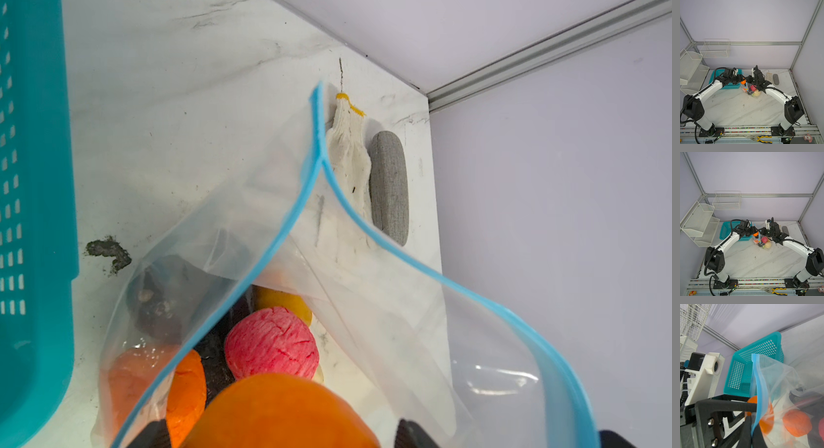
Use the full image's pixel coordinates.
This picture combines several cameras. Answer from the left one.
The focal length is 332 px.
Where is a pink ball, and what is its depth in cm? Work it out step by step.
Location: (272, 343)
Edges: (224, 343), (314, 343)
Apparent span = 314 - 224 = 90 px
Physical span ≈ 6.7 cm
Distance = focal length * physical span / apparent span = 332 * 6.7 / 90 = 24.7 cm
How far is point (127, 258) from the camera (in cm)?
26.0
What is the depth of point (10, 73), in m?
0.148
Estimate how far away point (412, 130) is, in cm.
59.7
